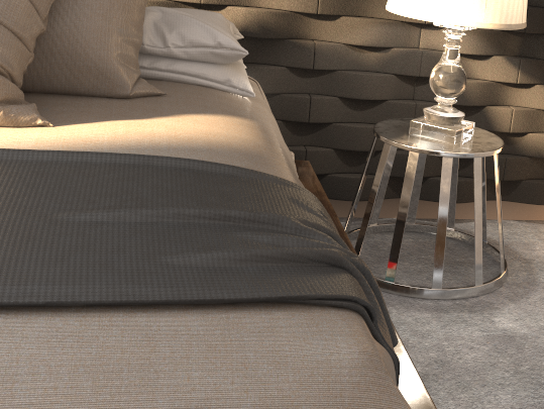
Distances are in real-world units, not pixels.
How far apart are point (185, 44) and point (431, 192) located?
1223 millimetres

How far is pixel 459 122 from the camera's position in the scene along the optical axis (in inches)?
114

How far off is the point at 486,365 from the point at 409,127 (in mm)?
929

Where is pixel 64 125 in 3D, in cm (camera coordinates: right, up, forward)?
(-47, 18, 217)

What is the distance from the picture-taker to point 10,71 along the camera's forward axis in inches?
83.8

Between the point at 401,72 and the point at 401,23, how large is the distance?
179 millimetres

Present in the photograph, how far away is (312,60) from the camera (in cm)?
321

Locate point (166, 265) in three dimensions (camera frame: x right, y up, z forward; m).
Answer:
(-0.16, -0.09, 1.46)

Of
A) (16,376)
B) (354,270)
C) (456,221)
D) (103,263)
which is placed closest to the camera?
(16,376)

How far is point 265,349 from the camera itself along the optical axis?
132 cm

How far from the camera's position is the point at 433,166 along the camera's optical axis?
3423 millimetres

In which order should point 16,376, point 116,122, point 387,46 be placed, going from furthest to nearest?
point 387,46, point 116,122, point 16,376

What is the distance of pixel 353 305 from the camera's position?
4.77 ft

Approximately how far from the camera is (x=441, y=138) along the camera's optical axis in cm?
287

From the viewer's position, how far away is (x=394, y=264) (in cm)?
286

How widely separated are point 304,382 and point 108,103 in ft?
4.30

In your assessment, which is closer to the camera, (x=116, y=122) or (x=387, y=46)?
(x=116, y=122)

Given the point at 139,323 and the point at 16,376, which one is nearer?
the point at 16,376

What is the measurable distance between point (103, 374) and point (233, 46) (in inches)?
63.2

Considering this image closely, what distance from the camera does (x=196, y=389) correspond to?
4.11ft

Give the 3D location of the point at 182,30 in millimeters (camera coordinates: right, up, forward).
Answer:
(-260, 515, 2714)

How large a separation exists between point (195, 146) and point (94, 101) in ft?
1.38
